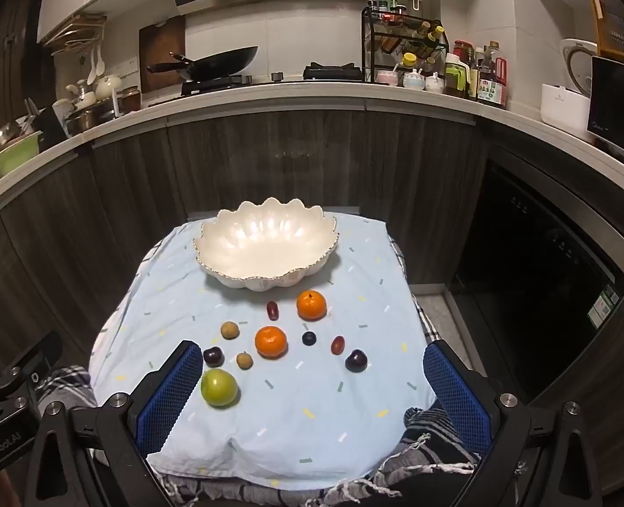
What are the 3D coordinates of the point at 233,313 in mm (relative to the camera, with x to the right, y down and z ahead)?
(-132, 100, 432)

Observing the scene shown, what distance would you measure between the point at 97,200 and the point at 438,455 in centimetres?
117.6

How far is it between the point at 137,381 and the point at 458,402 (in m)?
0.413

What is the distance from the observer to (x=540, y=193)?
45.9cm

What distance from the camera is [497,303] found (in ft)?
2.170

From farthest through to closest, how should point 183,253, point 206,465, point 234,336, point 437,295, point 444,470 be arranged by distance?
point 437,295 > point 183,253 > point 234,336 > point 206,465 > point 444,470

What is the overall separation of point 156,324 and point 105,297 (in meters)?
0.692

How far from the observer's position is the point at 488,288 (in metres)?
0.712

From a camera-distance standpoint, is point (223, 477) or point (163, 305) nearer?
point (223, 477)

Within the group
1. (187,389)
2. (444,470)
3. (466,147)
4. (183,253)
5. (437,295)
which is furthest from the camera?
(437,295)

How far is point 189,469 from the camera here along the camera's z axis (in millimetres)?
227

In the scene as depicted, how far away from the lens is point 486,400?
0.198 feet

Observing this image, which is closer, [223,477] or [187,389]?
[187,389]

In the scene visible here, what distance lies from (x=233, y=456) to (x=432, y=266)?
0.942m

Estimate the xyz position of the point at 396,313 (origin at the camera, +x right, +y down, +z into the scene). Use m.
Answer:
(0.137, 0.096, 0.414)

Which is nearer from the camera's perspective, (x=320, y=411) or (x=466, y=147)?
(x=320, y=411)

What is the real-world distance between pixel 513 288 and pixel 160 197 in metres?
1.130

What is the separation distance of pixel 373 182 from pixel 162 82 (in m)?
1.132

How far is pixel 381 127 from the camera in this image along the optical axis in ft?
2.241

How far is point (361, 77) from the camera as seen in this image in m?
0.767

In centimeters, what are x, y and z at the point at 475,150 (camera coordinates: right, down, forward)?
(51.6, -33.0, 69.4)

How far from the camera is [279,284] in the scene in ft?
1.437

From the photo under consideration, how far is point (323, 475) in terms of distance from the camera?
227 mm
